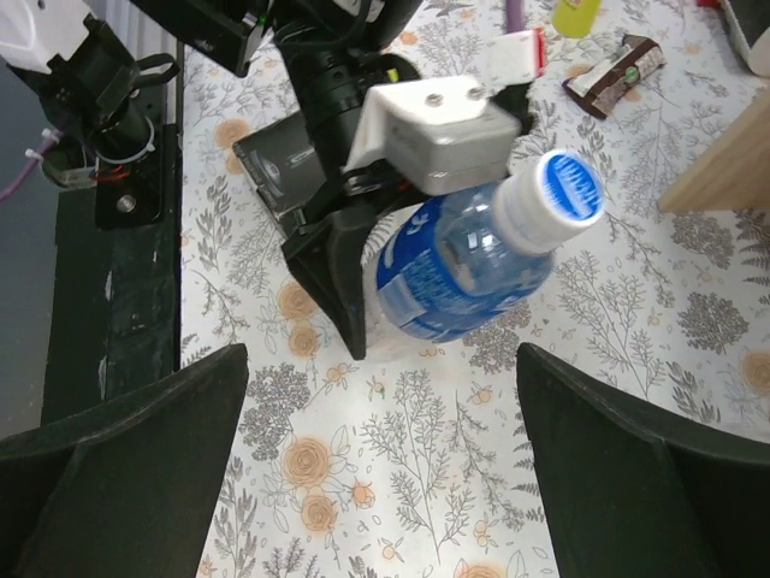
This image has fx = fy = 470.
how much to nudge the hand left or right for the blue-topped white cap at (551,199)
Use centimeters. Centering the tool tip on the blue-topped white cap at (551,199) calls for a sideways translation of 5.5 centimeters to the right.
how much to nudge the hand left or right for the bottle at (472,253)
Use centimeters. Centering the tool tip on the bottle at (472,253) calls for a sideways translation of 3.5 centimeters to the right.
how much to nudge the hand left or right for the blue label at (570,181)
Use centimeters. Centering the tool tip on the blue label at (570,181) calls for a sideways translation of 6.4 centimeters to the right.
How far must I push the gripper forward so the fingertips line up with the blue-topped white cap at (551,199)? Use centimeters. Projected onto the approach axis, the distance from the fingertips to the blue-topped white cap at (551,199) comes to 4.1 centimeters.
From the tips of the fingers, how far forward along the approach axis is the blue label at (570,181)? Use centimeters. Ignoring sideways offset, the blue label at (570,181) is ahead of the fingertips along the tool axis by 5.0 centimeters.
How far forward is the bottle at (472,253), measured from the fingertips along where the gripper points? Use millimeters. Moving straight along its axis, the tool tip reaches the level of the bottle at (472,253) after 48 millimeters.
